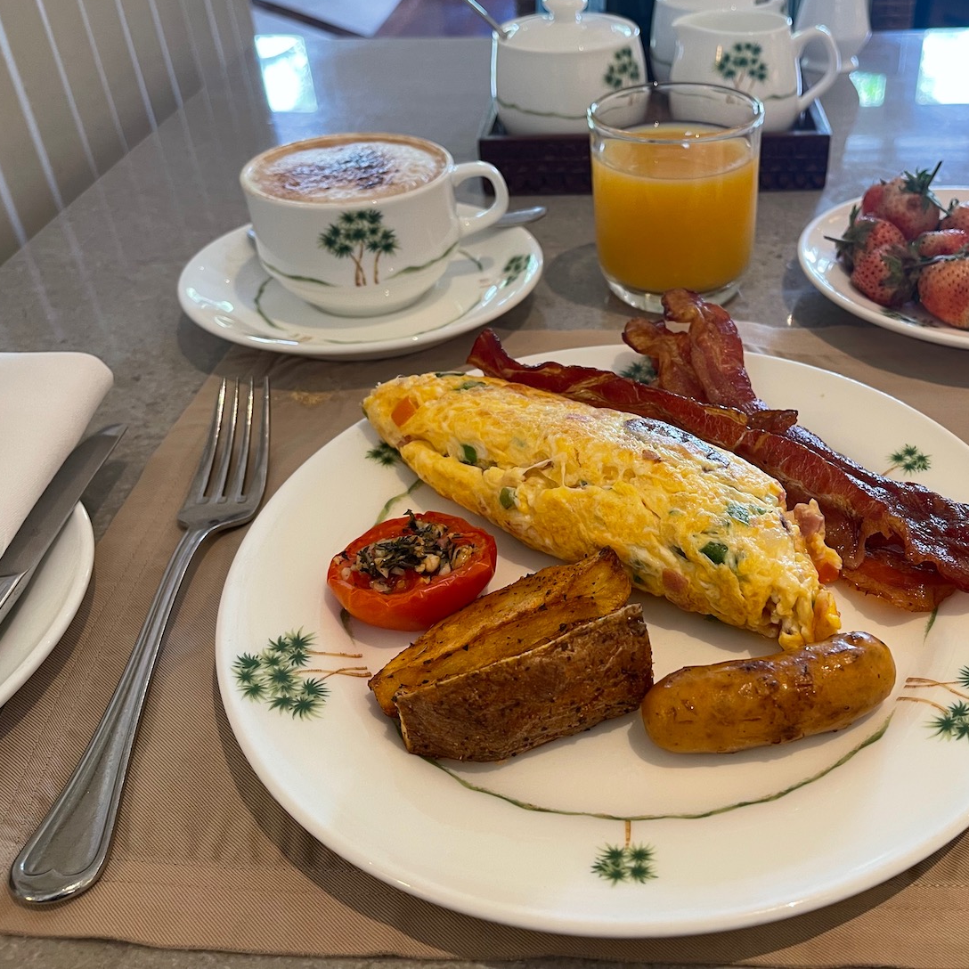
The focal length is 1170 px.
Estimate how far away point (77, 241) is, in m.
0.620
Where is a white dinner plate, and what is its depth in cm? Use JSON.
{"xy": [610, 774], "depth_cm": 33.3}
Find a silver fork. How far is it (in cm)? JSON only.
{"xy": [113, 739], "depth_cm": 34.5}
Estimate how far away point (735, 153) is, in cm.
52.5
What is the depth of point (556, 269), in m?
0.596
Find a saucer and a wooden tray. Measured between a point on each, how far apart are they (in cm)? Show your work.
Saucer: pixel (332, 336), depth ≈ 51.1 cm
Wooden tray: pixel (575, 164), depth ≈ 66.0 cm
Gap in the image plane ≈ 15.0 cm
Depth gap = 66.0 − 51.1 = 14.9 cm
Total distance = √(gap in the image plane² + depth gap²) = √(15.0² + 14.9²) = 21.1 cm
